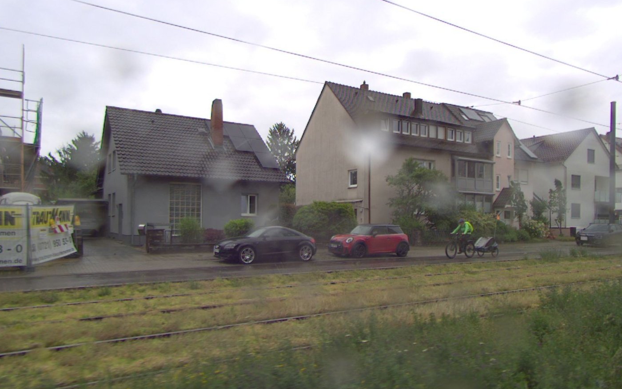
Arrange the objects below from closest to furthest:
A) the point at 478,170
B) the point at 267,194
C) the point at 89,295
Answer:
the point at 89,295, the point at 267,194, the point at 478,170

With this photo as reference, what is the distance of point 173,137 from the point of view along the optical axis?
2597 cm

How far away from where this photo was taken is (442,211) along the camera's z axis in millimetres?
32011

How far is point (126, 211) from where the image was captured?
875 inches

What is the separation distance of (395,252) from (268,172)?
383 inches

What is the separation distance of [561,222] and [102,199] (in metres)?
42.4

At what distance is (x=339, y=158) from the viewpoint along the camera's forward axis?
33.3 m

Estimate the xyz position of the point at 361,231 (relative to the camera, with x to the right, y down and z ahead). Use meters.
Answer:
(2.19, 1.56, 18.99)

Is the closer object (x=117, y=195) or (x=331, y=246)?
(x=331, y=246)

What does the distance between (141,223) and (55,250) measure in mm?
6175

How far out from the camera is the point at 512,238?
31971 mm

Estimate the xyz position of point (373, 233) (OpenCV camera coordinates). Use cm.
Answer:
(271, 165, 1925)

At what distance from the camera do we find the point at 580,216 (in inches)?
1850

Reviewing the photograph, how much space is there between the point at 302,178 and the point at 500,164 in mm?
16893

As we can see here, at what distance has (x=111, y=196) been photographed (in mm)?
26479

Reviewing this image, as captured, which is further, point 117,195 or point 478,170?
point 478,170

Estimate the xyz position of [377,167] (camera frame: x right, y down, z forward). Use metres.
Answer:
(4.72, -1.81, 31.63)

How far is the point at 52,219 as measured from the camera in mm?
14762

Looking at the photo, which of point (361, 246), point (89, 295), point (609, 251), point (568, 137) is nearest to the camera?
point (89, 295)

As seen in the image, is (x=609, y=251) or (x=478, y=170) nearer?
(x=609, y=251)

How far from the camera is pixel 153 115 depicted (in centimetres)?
2701

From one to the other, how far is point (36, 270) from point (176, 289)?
6.33 metres

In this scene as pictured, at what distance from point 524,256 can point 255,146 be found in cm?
1731
